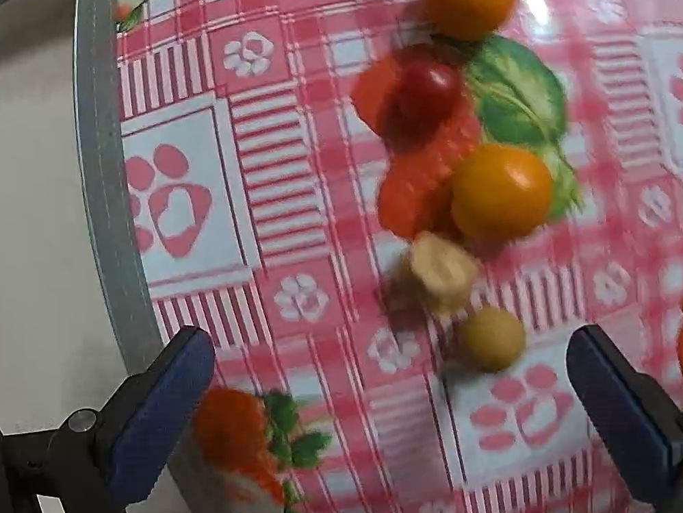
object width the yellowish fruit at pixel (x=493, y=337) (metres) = 0.023
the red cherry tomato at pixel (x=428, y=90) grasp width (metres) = 0.020
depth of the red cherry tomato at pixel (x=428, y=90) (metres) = 0.135
